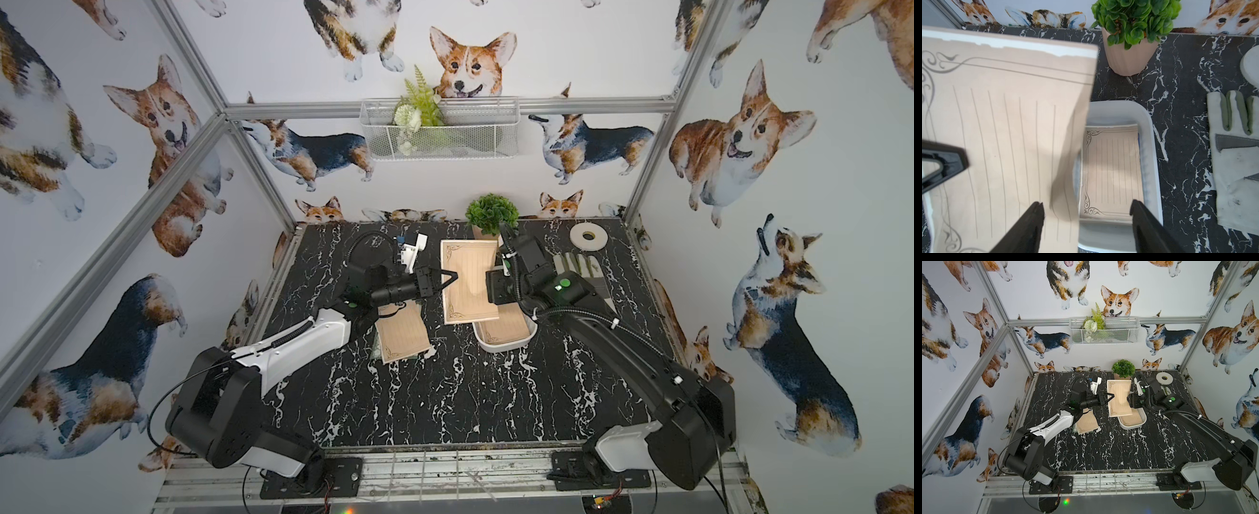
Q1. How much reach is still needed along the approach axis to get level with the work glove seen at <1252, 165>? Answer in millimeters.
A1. 154 millimeters

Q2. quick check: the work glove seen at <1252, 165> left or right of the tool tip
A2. Right

